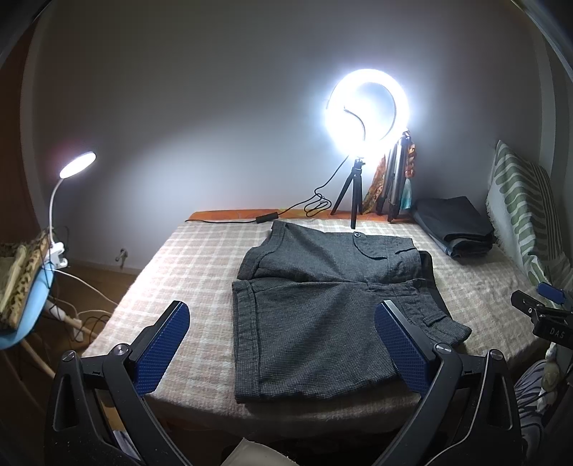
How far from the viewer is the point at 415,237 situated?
59.1 centimetres

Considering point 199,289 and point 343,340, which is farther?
point 199,289

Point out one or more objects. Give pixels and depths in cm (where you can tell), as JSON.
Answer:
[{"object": "plaid blanket", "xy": [179, 272], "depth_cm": 46.0}, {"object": "desk lamp", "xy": [76, 164]}]

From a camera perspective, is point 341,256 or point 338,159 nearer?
point 341,256

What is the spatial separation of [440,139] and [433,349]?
0.84 meters

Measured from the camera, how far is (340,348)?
28.7 cm

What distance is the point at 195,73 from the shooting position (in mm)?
526

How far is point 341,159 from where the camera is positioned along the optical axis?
25.59 inches

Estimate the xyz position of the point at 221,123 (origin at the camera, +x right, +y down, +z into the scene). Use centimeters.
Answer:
(-18.9, -35.6, 61.4)

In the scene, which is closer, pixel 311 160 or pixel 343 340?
pixel 343 340

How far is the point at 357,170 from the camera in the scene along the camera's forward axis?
61.1 cm

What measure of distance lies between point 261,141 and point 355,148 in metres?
0.29

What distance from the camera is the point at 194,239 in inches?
23.16

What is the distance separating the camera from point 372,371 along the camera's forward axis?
0.782 feet

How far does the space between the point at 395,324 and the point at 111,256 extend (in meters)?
1.31

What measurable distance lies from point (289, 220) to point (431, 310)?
0.47 meters

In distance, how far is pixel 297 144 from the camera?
63.8 cm

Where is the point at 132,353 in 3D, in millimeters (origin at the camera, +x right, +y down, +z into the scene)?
(-57, 45, 61)
